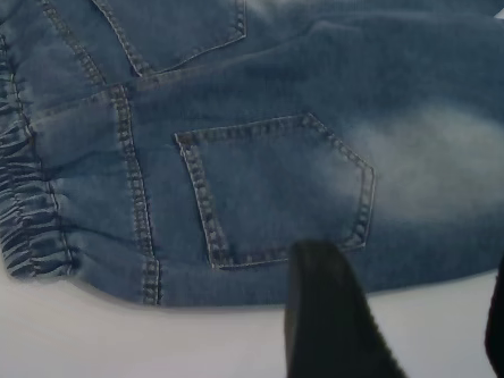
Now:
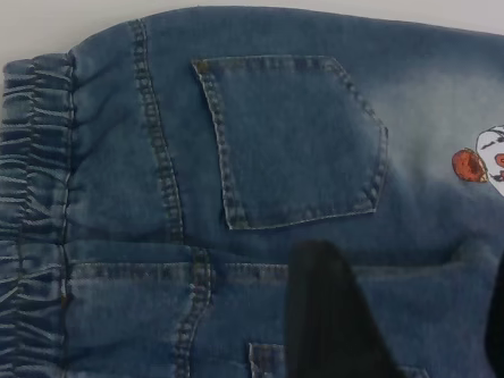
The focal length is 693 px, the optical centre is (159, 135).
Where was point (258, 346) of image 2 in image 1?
[181, 134]
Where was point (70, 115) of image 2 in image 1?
[1, 41]
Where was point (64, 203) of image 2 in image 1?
[15, 92]
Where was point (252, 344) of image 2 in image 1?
[176, 133]
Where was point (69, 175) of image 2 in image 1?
[13, 75]
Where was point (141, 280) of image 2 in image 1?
[79, 112]
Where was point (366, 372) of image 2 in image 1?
on the gripper
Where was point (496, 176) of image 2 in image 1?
out of view
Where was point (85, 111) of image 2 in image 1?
[11, 37]
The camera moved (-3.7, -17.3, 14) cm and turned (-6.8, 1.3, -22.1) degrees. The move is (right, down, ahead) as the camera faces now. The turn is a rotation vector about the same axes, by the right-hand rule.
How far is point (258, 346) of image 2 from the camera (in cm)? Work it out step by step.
Match in image 1: (181, 134)
Lens distortion: small
Without the rotation = (181, 134) rotated by (6.8, -1.3, 22.1) degrees = (180, 59)
Shift in y = 59 - 346 = -287 px
Pixels from centre = 59 - 135 = -76 px
Depth = (focal length · move down - pixels from centre · move ahead) / shift = (693 · (-17.3) - (-76) · 14) / (-287) = (-11988.9 - (-1064)) / (-287) = -10924.9 / (-287) = 38.1 cm
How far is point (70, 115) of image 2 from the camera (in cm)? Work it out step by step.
Match in image 1: (1, 41)
Lens distortion: small
Without the rotation = (1, 41) rotated by (6.8, -1.3, 22.1) degrees = (45, -101)
Shift in y = -101 - 115 = -216 px
Pixels from centre = -101 - 135 = -236 px
Depth = (focal length · move down - pixels from centre · move ahead) / shift = (693 · (-17.3) - (-236) · 14) / (-216) = (-11988.9 - (-3304)) / (-216) = -8684.9 / (-216) = 40.2 cm
